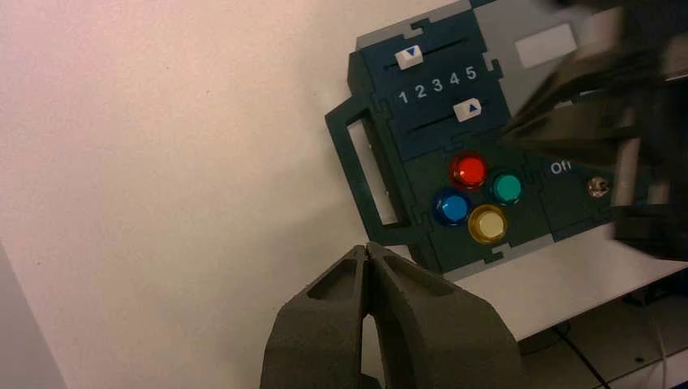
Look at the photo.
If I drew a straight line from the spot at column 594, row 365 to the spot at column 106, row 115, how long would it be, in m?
0.690 meters
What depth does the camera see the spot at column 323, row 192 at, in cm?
37.6 centimeters
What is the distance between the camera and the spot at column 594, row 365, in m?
0.483 meters
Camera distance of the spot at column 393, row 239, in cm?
29.2 centimeters
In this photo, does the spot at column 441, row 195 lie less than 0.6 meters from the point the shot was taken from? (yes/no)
yes
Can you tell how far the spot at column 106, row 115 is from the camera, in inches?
14.6 inches
